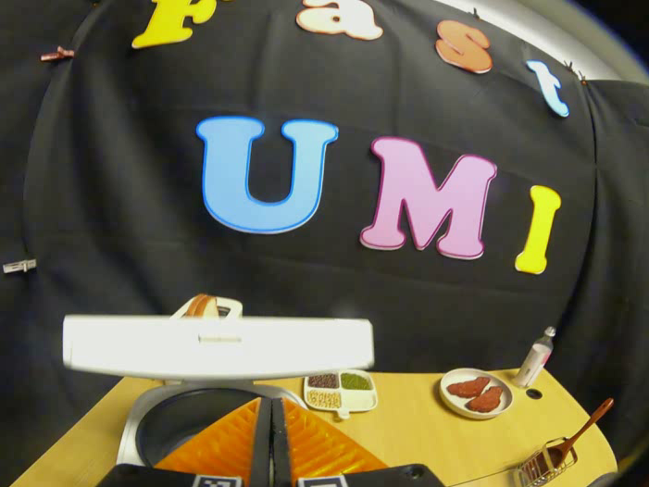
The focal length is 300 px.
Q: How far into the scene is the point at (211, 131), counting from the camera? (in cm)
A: Somewhere near 62.2 cm.
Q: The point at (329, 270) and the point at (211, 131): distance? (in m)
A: About 0.479 m.
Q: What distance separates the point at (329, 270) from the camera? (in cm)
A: Somewhere near 71.5 cm.
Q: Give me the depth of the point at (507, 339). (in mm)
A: Estimated at 785 mm.
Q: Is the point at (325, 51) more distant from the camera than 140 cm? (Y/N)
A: N.
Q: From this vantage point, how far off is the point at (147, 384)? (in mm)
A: 461 mm.
